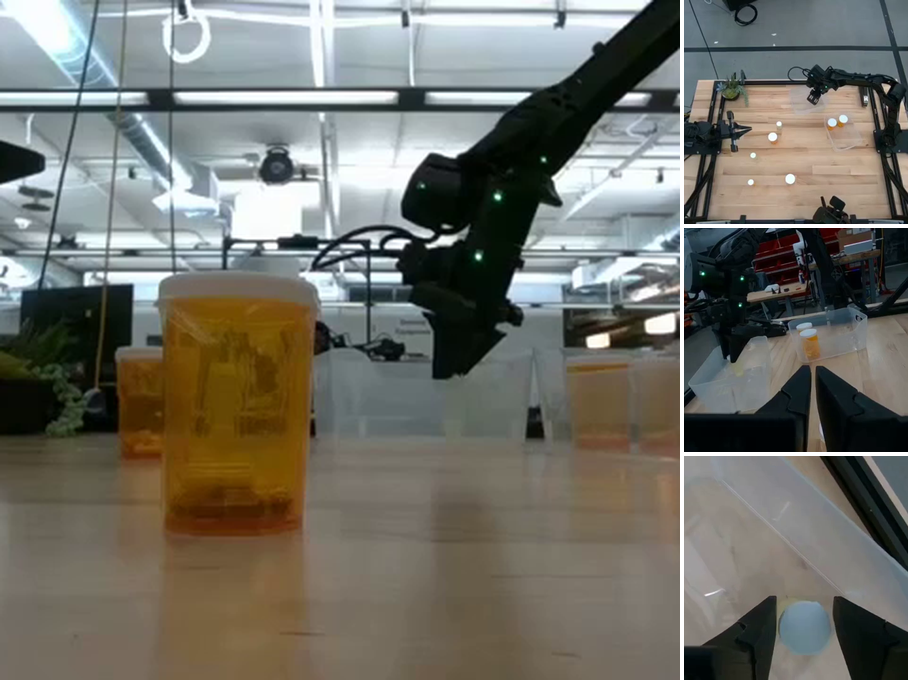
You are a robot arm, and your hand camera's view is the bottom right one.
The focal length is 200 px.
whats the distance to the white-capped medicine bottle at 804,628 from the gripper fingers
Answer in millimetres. 18
